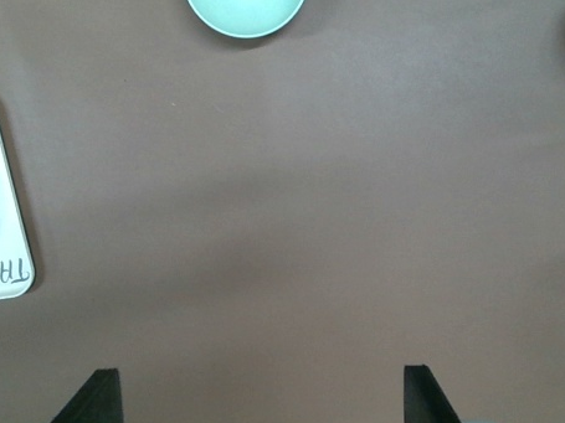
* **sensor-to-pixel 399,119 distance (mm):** 559
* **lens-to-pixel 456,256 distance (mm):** 585
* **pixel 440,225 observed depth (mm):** 579
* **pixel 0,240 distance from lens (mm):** 618
